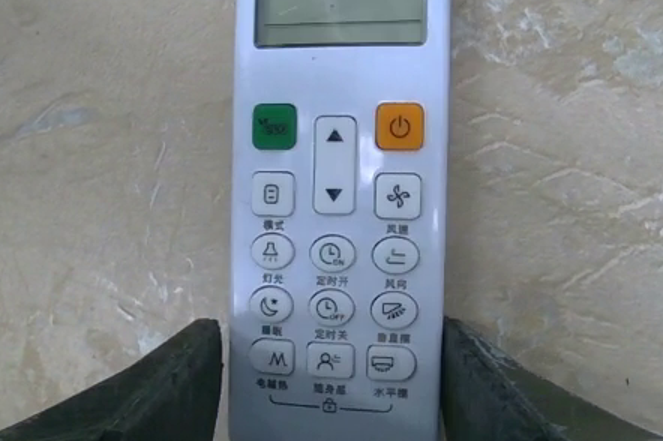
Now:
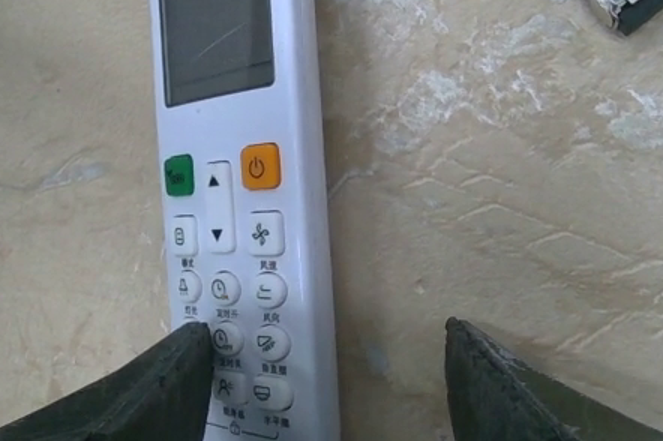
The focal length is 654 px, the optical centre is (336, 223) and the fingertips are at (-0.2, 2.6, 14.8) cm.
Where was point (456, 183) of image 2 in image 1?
[464, 122]
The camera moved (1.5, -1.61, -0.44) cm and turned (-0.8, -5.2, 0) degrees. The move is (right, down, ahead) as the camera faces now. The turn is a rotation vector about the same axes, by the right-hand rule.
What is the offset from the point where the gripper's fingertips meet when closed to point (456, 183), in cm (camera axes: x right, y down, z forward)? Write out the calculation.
Same point in image 1: (464, 122)
Lens distortion: small
Without the rotation = (464, 122) rotated by (0.8, 5.2, 0) degrees = (527, 110)
Disparity in y = 110 - 183 = -73 px
Pixels from centre = 110 - 223 = -113 px
Depth = (focal length * move down - pixels from centre * move ahead) / disparity = (654 * (-1.61) - (-113) * (-0.44)) / (-73) = (-1052.94 - 49.72) / (-73) = -1102.66 / (-73) = 15.1 cm
Right of the camera = (x - centre x) * depth / focal length = (456 - 336) * 15.1 / 654 = 2.8 cm
Down from the camera = (y - centre y) * depth / focal length = (183 - 223) * 15.1 / 654 = -0.9 cm
From the fingertips = (right, down, depth) - fingertips = (2.8, -0.9, 15.1) - (-0.2, 2.6, 14.8) = (3.0, -3.5, 0.3) cm
Between the fingers? no
